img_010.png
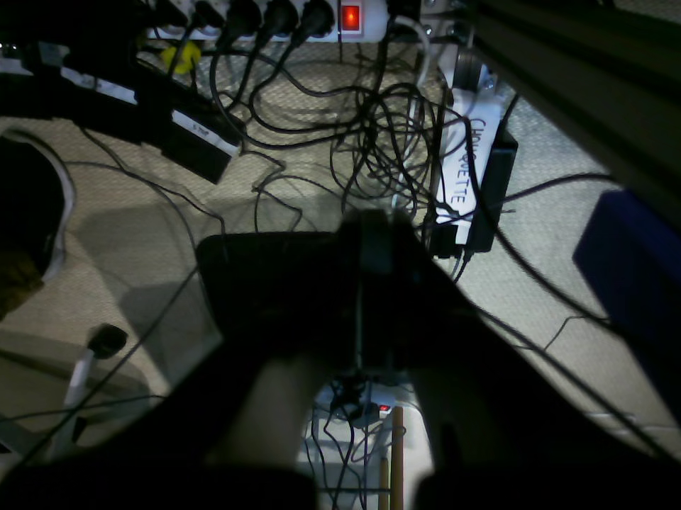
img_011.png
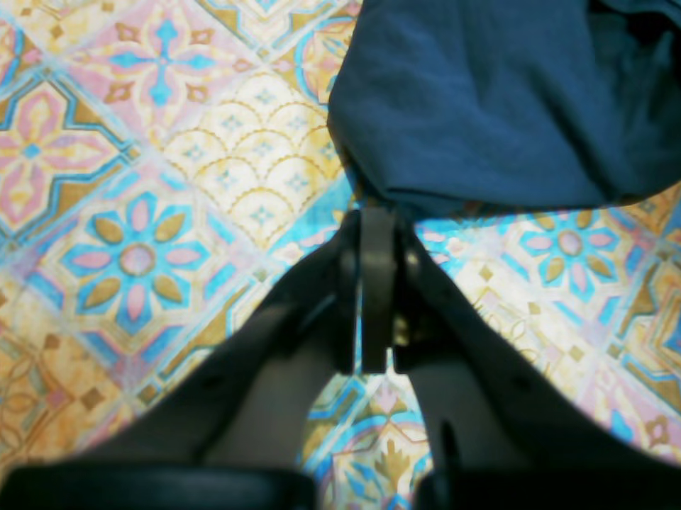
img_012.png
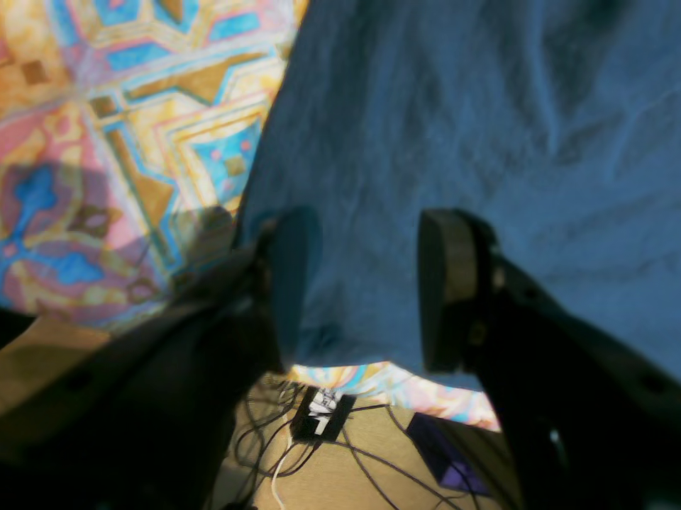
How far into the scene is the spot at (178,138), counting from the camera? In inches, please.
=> In this image, the depth of the spot at (178,138) is roughly 6.7 in.
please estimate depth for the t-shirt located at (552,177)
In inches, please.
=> The picture puts the t-shirt located at (552,177) at a depth of 8.5 in.
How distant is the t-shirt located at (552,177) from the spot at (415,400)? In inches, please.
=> The vector from the spot at (415,400) to the t-shirt located at (552,177) has a length of 6.1 in.
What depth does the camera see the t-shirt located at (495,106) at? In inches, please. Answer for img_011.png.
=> The estimated depth of the t-shirt located at (495,106) from the camera is 9.2 in.
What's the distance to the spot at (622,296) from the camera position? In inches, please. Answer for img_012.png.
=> The picture puts the spot at (622,296) at a depth of 9.5 in.
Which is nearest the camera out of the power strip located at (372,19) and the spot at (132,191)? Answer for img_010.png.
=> The power strip located at (372,19) and the spot at (132,191) differ in depth, and the closer of them is the power strip located at (372,19).
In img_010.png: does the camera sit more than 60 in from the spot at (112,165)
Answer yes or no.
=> No.
